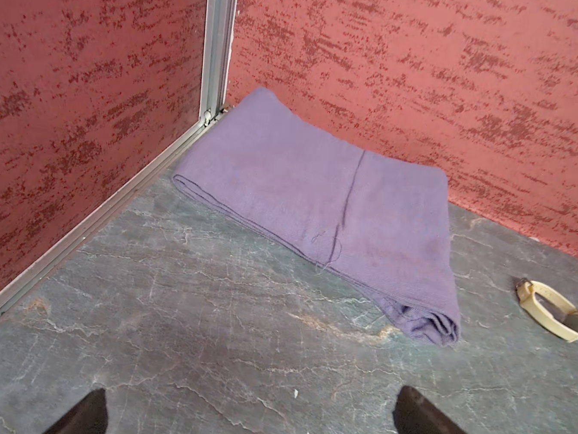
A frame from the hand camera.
Query: How far is the cloth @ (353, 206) in front of your fingers, counting only the gripper's forward direction? Roughly is fine. Say it as you would aloud.
Result: Twenty-eight centimetres.
Query: From the wrist camera, does the beige wristwatch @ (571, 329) show up left or right of the gripper?
Result: Right.
Query: I'd like the distance from the camera to the beige wristwatch. Roughly is fine. Say it as you would aloud.
Result: Thirty-two centimetres.
Query: Identify whether the cloth is left or right of the gripper in the image.
Result: Right.
